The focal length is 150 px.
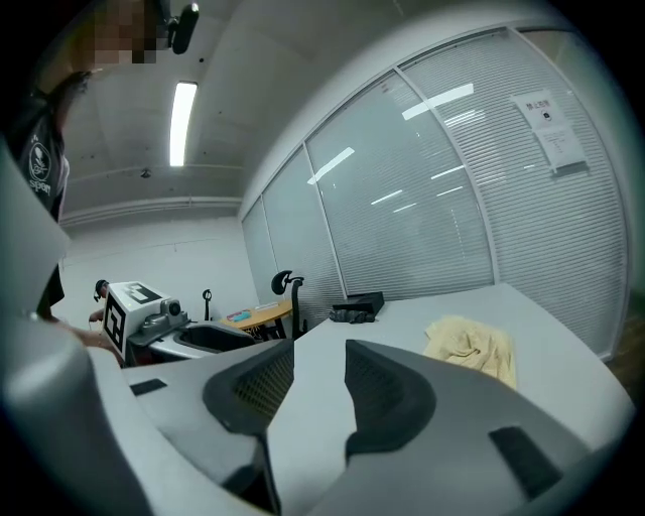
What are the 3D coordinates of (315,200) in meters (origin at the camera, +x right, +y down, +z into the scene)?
(-0.064, -0.564, 1.345)

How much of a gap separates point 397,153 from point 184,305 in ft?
10.800

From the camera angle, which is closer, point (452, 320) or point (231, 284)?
point (452, 320)

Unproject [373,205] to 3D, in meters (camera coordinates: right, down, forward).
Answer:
(0.350, -0.390, 0.993)

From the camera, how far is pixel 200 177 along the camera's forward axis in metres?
2.224

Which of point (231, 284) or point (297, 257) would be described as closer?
point (297, 257)

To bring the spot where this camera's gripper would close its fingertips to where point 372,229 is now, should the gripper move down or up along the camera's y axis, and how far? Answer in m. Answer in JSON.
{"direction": "up", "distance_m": 0.278}

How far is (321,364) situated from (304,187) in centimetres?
145.1

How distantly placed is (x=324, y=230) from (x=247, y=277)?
2.029m

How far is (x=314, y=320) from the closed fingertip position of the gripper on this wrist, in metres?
1.634

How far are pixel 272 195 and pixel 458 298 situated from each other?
2.091m

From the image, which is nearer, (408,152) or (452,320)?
(452,320)

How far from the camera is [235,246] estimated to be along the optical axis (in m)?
2.666

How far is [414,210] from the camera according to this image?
0.816 metres

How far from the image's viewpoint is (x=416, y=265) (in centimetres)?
86.2

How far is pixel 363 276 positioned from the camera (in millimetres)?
1141

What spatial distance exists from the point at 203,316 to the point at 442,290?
309.7cm

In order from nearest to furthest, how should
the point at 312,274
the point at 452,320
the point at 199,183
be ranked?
the point at 452,320 < the point at 312,274 < the point at 199,183

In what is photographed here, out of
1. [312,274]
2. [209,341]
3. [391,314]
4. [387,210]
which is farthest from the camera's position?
[312,274]

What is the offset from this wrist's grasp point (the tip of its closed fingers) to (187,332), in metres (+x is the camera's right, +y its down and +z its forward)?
(-0.180, 0.045, 0.052)

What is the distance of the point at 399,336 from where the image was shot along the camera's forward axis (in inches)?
19.27

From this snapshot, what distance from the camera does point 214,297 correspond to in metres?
2.258

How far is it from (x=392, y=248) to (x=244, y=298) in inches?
101.63

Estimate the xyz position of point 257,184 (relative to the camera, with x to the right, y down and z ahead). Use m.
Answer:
(-0.994, -1.162, 2.074)

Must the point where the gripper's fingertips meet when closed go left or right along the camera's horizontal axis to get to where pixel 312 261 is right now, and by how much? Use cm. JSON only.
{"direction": "left", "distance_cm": 9.2}

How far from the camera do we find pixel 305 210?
1.457 metres

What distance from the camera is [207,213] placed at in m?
2.465
